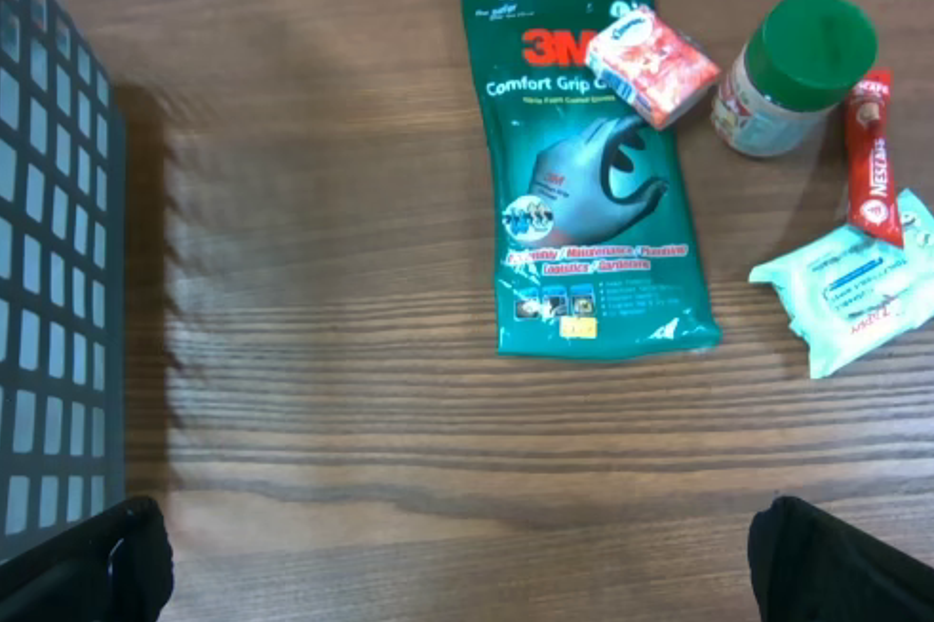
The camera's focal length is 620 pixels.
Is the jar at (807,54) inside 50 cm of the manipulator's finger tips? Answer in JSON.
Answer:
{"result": true}
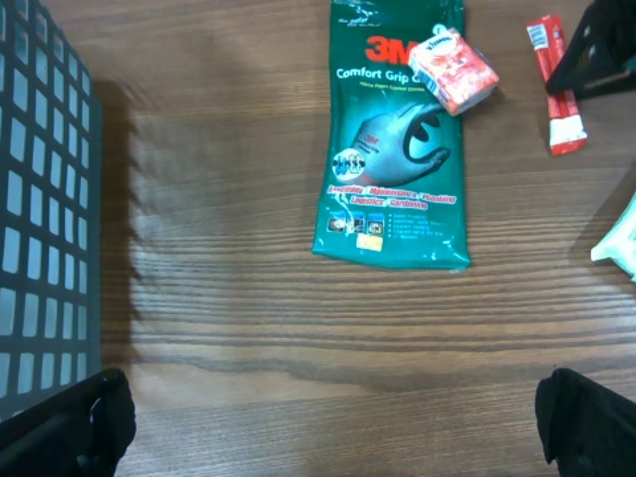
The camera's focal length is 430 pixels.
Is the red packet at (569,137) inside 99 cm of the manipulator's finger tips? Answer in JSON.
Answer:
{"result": true}
